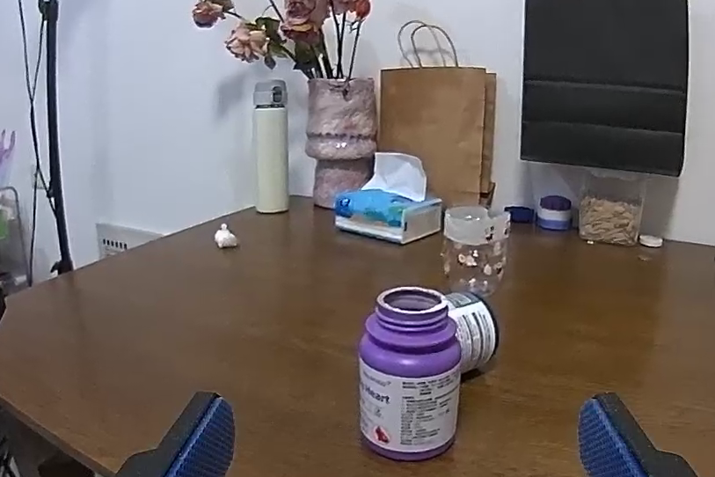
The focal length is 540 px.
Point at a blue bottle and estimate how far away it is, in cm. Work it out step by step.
Pixel: (475, 327)
Edge pixels: (466, 294), (483, 368)
Apparent size = sqrt((483 - 466)**2 + (368 - 294)**2) = 76 px
Physical size ~ 5.9 cm
Distance = focal length * physical size / apparent size = 540 * 5.9 / 76 = 41.9 cm
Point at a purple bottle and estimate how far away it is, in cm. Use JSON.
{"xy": [412, 376], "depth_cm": 30.2}
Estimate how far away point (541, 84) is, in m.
0.774
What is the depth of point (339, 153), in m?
0.941
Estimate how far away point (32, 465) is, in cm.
47.3
